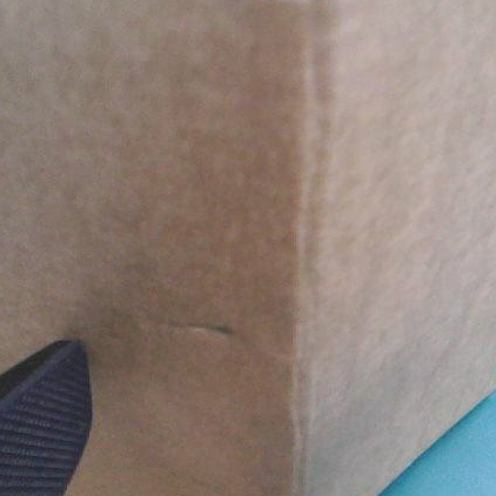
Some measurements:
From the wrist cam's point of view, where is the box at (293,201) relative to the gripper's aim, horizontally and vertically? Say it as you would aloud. left by zero centimetres, up by five centimetres
